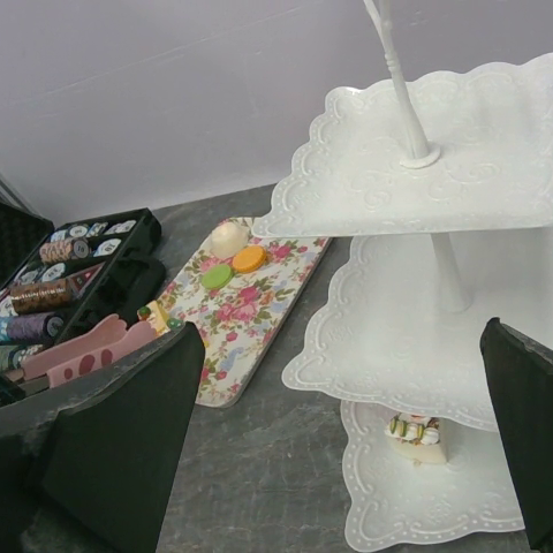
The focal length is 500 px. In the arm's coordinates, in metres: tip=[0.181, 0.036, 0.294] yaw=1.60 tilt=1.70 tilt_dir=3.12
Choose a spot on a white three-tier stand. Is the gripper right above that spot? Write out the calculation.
White three-tier stand: at (437, 150)
Where the gripper would land: below the picture
Error right in the picture ≈ 0.042 m
Error up in the picture ≈ 0.147 m
Picture right, in the arm's axes = (cos(yaw), sin(yaw)) = (cos(1.60), sin(1.60)) = (-0.029, 1.000)
Picture up, in the arm's axes = (-sin(yaw), cos(yaw)) = (-1.000, -0.029)
Move = error right · picture right + error up · picture up = 0.042 · (-0.029, 1.000) + 0.147 · (-1.000, -0.029) = (-0.148, 0.038) m
New position = tip + move = (0.181, 0.036) + (-0.148, 0.038) = (0.033, 0.074) m
Length of the move = √((-0.148)² + 0.038²) = 0.153 m
Lined up (within 0.02 m)? 0.153 ≥ 0.02, so no
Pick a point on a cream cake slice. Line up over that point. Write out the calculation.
Cream cake slice: at (417, 436)
Where the gripper would land: below the picture
Error right in the picture ≈ -0.026 m
Error up in the picture ≈ 0.102 m
Picture right, in the arm's axes = (cos(yaw), sin(yaw)) = (cos(1.60), sin(1.60)) = (-0.029, 1.000)
Picture up, in the arm's axes = (-sin(yaw), cos(yaw)) = (-1.000, -0.029)
Move = error right · picture right + error up · picture up = -0.026 · (-0.029, 1.000) + 0.102 · (-1.000, -0.029) = (-0.101, -0.029) m
New position = tip + move = (0.181, 0.036) + (-0.101, -0.029) = (0.080, 0.007) m
Length of the move = √((-0.101)² + (-0.029)²) = 0.105 m
Already lined up (within 0.02 m)? 0.105 ≥ 0.02, so no
